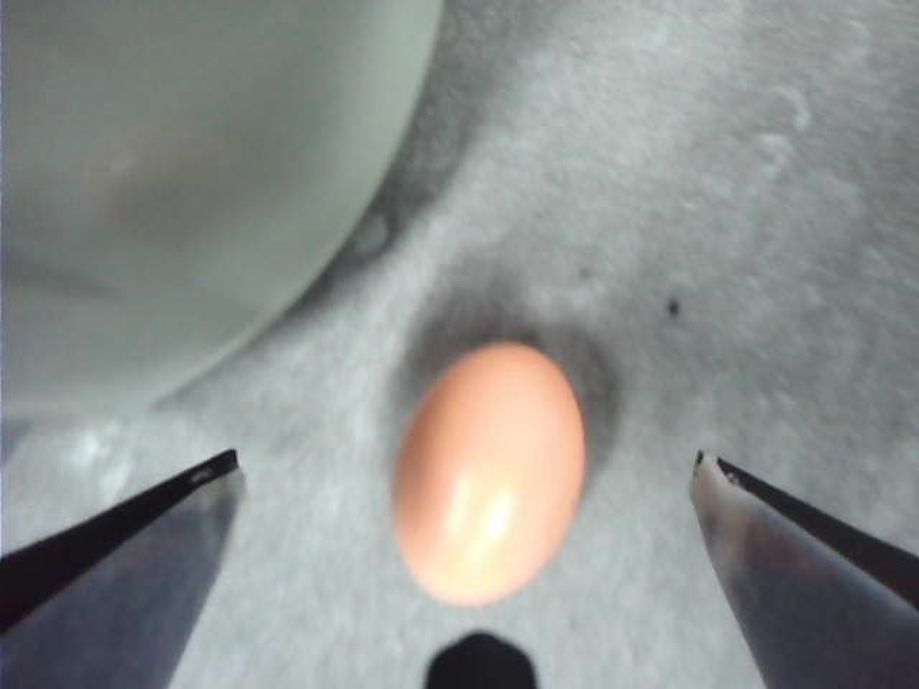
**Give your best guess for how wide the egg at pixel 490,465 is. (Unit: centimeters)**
Approx. 4 cm

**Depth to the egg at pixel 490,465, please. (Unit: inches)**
Approx. 6 in

